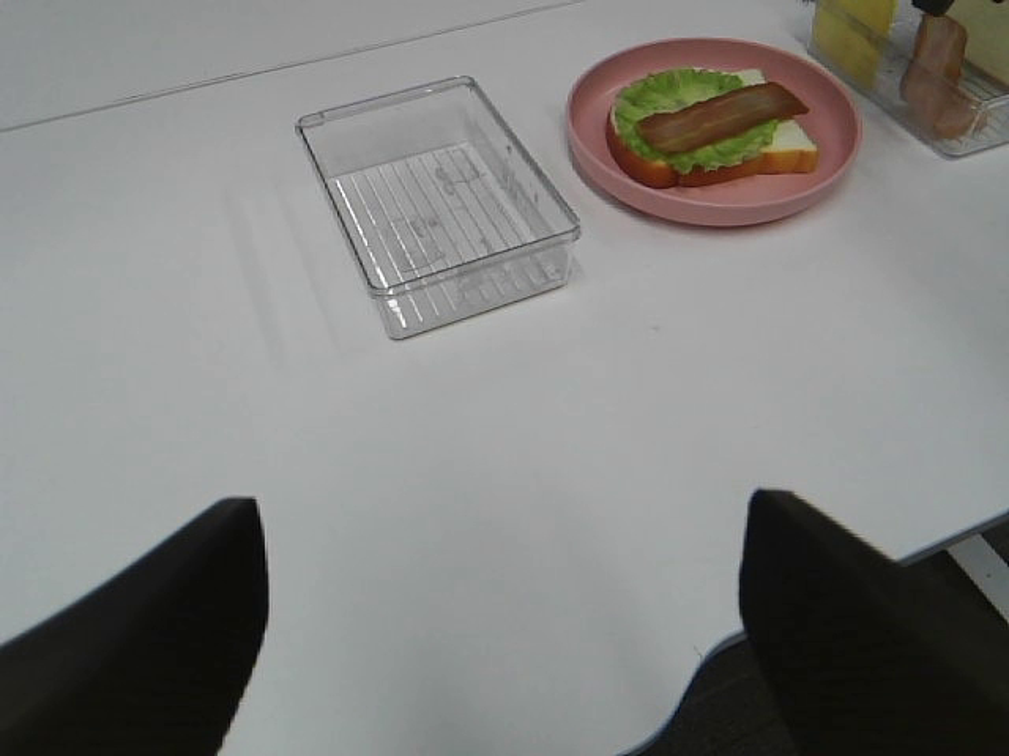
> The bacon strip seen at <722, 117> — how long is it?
118mm
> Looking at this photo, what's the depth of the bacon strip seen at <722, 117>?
557mm
